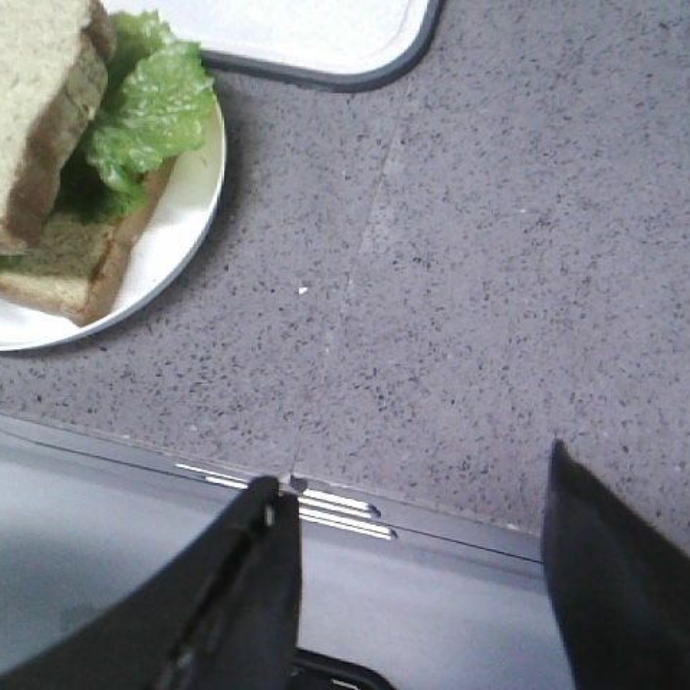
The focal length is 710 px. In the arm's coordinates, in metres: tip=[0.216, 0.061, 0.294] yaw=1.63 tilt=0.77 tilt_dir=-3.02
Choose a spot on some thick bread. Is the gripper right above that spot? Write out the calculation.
Thick bread: at (26, 58)
Spot straight below the gripper: (453, 589)
Gap right in the picture: about -0.172 m
Gap up in the picture: about 0.215 m
Picture right, in the arm's axes = (cos(yaw), sin(yaw)) = (cos(1.63), sin(1.63)) = (-0.059, 0.998)
Picture up, in the arm's axes = (-sin(yaw), cos(yaw)) = (-0.998, -0.059)
Move = gap right * picture right + gap up * picture up = -0.172 * (-0.059, 0.998) + 0.215 * (-0.998, -0.059) = (-0.204, -0.184) m
Target = tip + move = (0.216, 0.061) + (-0.204, -0.184) = (0.012, -0.123) m
Distance to move = sqrt((-0.204)^2 + (-0.184)^2) = 0.275 m
Lined up (within 0.02 m)? 0.275 >= 0.02, so no
